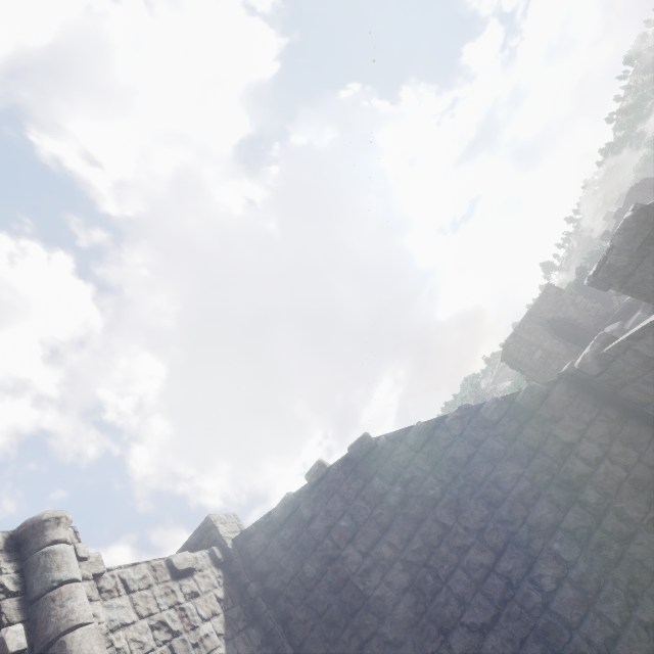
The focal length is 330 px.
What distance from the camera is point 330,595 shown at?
23.6 ft

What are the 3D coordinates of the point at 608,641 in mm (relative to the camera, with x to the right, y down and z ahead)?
(4836, 5398, 5617)

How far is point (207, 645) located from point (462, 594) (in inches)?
192

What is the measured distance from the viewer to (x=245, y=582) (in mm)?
7629

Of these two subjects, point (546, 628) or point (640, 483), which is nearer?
point (546, 628)

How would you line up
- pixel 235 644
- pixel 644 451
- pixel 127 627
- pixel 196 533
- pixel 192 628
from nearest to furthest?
1. pixel 127 627
2. pixel 192 628
3. pixel 235 644
4. pixel 644 451
5. pixel 196 533

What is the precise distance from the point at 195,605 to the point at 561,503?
757 cm

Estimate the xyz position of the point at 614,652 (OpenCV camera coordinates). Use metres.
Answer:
(4.88, 5.52, 5.54)

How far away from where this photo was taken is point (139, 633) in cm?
515

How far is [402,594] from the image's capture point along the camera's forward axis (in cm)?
680

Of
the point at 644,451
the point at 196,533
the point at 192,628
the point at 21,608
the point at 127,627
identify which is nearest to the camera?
the point at 21,608

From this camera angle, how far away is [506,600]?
20.5 ft

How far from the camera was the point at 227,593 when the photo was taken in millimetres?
7234

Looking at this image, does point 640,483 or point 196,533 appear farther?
point 196,533

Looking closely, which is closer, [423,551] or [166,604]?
[166,604]

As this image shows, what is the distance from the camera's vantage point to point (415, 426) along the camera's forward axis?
824 cm

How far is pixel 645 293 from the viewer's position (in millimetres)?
4309

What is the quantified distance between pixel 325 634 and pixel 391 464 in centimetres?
369

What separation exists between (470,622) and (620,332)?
18005 mm

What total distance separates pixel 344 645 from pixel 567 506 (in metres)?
5.37

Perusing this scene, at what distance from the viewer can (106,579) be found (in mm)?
5480

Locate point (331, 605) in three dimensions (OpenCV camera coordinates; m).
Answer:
(0.10, 6.05, 7.10)

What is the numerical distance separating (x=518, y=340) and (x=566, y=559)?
21.1 metres
